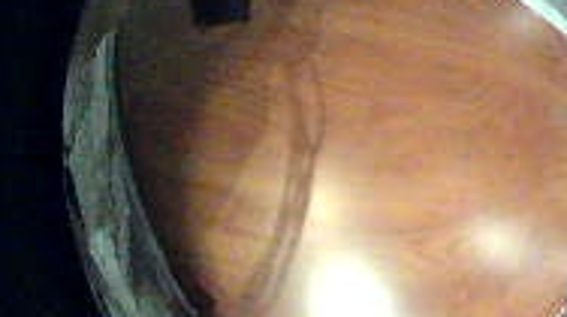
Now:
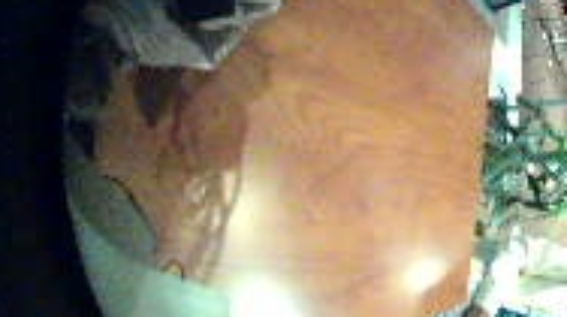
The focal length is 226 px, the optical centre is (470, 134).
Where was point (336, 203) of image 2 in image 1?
[487, 298]
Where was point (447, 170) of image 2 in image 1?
[559, 227]
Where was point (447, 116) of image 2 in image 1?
[559, 180]
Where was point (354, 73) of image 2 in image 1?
[488, 196]
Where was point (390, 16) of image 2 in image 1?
[506, 110]
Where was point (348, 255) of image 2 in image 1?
out of view
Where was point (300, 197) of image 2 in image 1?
[464, 308]
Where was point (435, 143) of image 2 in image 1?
[551, 211]
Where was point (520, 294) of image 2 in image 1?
out of view
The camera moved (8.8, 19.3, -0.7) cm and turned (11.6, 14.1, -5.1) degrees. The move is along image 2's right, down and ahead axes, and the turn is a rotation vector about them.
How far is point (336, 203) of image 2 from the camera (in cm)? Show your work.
Match in image 1: (487, 298)
Lens distortion: too large to triangulate
Depth ≈ 21.8 cm
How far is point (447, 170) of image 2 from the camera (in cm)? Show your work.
Match in image 1: (559, 227)
Lens distortion: too large to triangulate
Depth ≈ 36.8 cm
